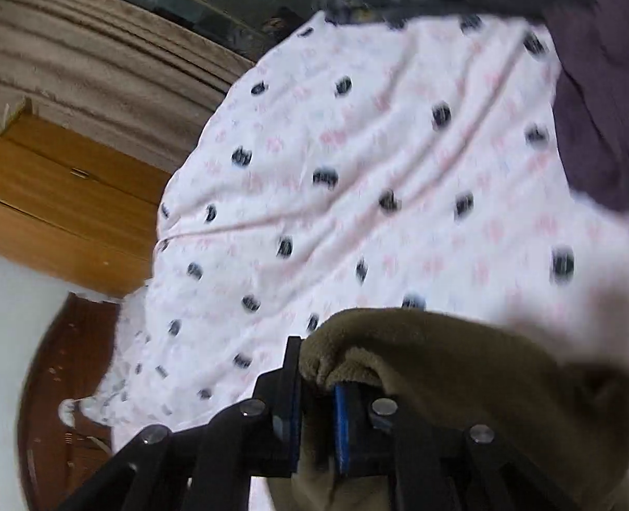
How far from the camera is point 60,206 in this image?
1.104 metres

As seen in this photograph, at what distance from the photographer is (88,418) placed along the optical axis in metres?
1.002

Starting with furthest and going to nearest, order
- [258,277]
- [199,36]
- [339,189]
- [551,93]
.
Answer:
[199,36] > [258,277] > [339,189] > [551,93]

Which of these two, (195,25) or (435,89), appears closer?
(435,89)

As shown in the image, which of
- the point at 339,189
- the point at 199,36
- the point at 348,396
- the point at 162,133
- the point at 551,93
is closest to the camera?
the point at 348,396

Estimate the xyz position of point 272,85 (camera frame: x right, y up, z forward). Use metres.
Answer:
(-0.058, 0.237, 0.398)

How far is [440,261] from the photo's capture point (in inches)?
13.02

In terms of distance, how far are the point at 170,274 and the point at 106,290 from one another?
4.195 feet

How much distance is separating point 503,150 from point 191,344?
1.931 ft

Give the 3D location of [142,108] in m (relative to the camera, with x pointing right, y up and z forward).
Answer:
(-0.901, 0.771, 1.370)

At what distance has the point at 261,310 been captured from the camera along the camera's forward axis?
537 millimetres

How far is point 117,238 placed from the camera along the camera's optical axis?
127.3 centimetres

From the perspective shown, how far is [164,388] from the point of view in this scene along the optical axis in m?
0.607

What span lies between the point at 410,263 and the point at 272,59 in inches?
13.68

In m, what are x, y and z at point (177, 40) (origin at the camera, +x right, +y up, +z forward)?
(-0.634, 0.996, 1.135)

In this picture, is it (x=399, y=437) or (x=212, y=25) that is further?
(x=212, y=25)

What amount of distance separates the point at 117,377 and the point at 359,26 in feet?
4.505

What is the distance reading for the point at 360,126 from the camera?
1.204ft

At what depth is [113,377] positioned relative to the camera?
3.524 feet

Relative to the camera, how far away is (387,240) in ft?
1.320

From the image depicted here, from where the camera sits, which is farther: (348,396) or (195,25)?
(195,25)

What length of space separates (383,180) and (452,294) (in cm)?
16.5

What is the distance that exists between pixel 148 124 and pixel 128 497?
1.812 metres
